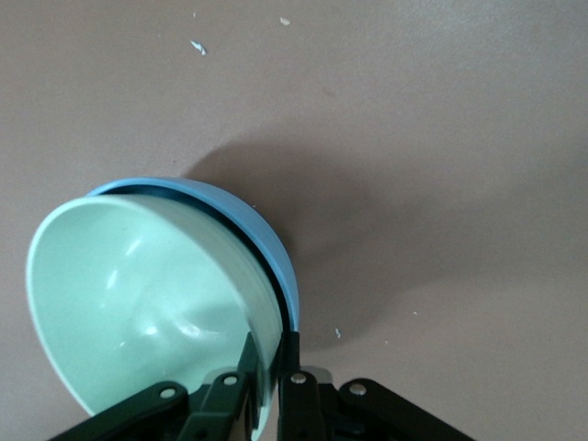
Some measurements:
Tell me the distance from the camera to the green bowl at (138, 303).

19.1 centimeters

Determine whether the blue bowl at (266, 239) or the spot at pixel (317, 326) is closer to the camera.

The blue bowl at (266, 239)

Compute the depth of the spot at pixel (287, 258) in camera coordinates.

17.8 centimeters

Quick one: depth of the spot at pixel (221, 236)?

14.7 centimeters

